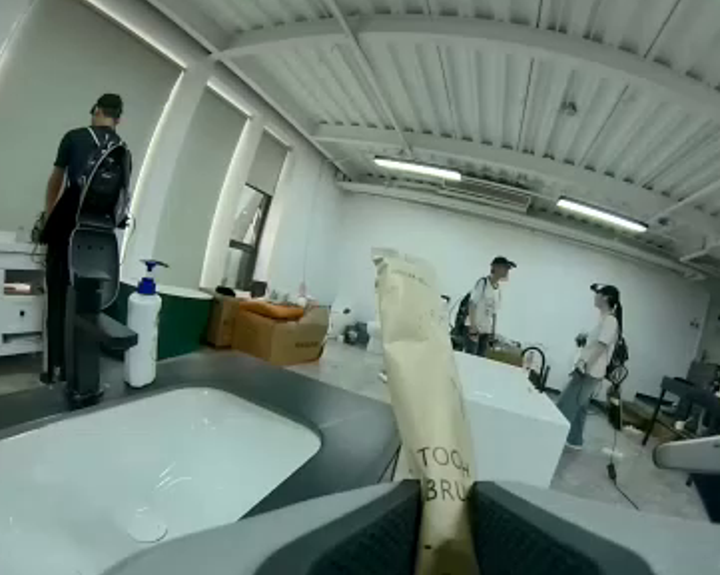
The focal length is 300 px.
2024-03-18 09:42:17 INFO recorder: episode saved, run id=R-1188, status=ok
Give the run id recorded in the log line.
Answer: The run id is R-1188.
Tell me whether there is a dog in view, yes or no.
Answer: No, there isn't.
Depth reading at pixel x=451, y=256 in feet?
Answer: Approximately 16.0 ft.
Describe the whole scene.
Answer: In a white room with a ribbed ceiling and strip lights, a gripper holds a beige packet with printed lettering near a white sink set in a dark counter. A black faucet and a white pump bottle with a blue top stand by the sink. Three people wearing caps are in the background, near cardboard boxes and other equipment.
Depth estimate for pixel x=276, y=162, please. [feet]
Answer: Approximately 14.7 ft.
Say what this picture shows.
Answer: A gripper holds a slim beige paper packet beside a white sink in a dark counter, with three people in the room beyond.
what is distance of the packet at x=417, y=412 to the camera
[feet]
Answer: Approximately 0.3 ft.
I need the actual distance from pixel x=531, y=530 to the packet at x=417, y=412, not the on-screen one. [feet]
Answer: Approximately 0.2 ft.
